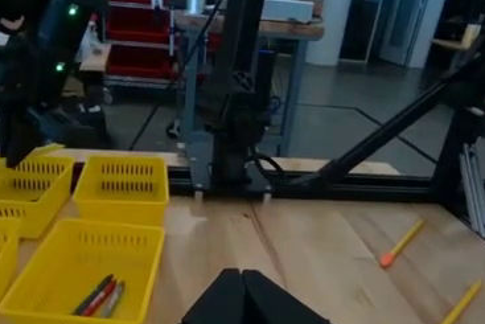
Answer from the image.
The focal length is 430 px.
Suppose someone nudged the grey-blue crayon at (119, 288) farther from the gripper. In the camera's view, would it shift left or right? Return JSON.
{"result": "left"}
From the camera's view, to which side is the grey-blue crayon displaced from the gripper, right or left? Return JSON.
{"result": "left"}
